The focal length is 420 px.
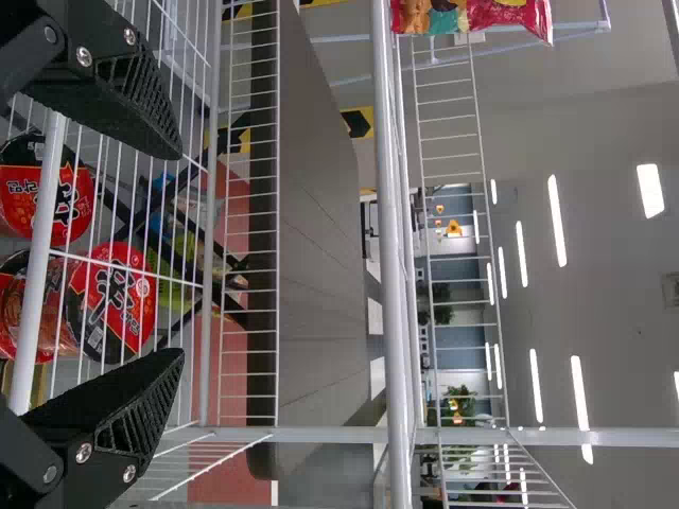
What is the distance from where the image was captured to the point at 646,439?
42.7 cm

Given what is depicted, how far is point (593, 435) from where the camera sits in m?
0.439
